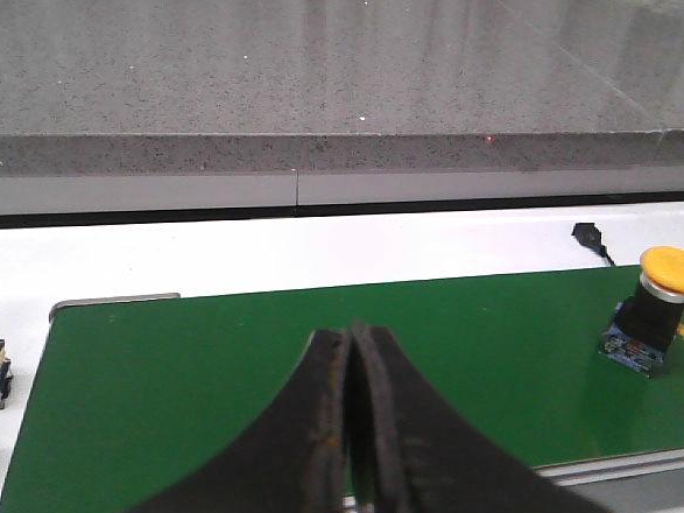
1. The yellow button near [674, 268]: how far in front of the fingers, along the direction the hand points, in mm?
213 mm.
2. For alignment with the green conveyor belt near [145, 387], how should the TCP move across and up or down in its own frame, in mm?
112 mm to the left / 124 mm down.
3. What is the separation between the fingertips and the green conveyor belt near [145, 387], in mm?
247 mm.
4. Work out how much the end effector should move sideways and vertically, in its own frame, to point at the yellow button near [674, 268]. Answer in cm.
19.6 cm to the right / 6.6 cm down.
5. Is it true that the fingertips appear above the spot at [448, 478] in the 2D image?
Yes.
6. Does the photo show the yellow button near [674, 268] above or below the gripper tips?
Above.
